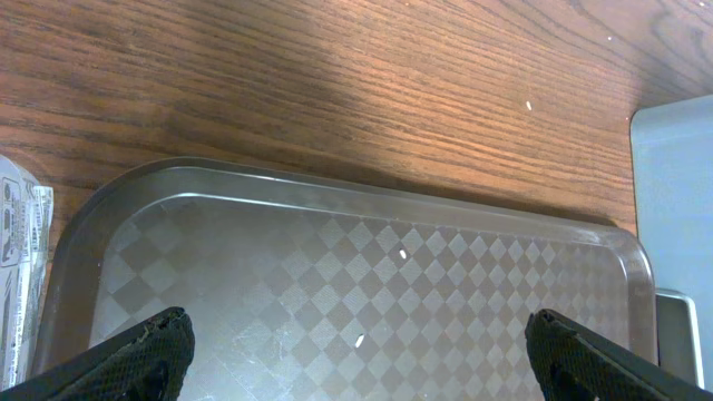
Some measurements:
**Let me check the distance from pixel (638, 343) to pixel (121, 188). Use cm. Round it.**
39 centimetres

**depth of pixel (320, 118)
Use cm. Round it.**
21 centimetres

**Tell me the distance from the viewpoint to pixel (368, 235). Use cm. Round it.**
21 centimetres

